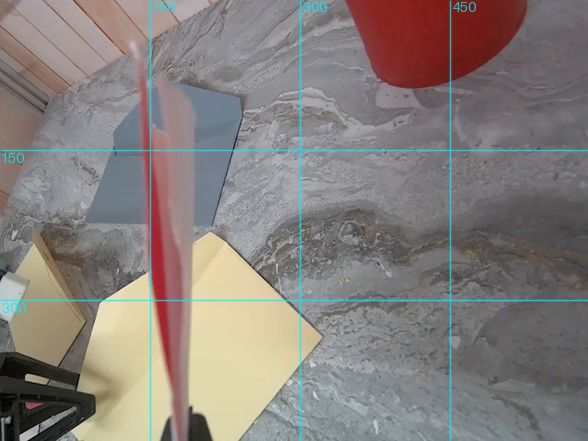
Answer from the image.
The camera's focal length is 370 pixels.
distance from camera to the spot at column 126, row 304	13.7 in
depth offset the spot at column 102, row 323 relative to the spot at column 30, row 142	-13.4 in
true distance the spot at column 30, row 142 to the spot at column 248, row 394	29.2 in
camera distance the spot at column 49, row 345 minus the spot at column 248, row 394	4.6 in
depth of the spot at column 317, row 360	9.9 in
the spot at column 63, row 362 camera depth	14.1 in
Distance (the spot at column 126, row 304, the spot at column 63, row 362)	4.2 in
